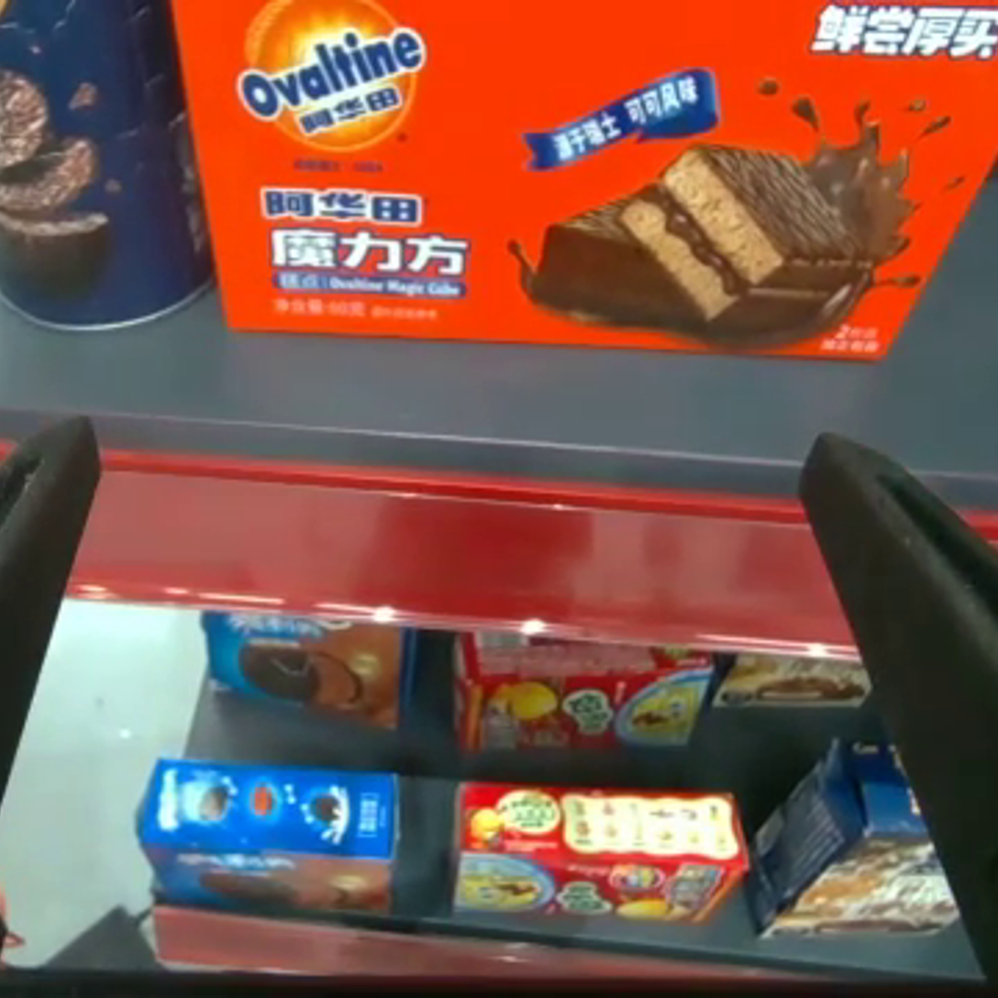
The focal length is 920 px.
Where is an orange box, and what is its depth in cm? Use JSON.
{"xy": [663, 176], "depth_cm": 20.8}
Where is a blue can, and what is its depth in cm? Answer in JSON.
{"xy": [54, 70], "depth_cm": 20.1}
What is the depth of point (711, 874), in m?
0.484
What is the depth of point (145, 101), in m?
0.214
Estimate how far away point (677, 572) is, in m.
0.225
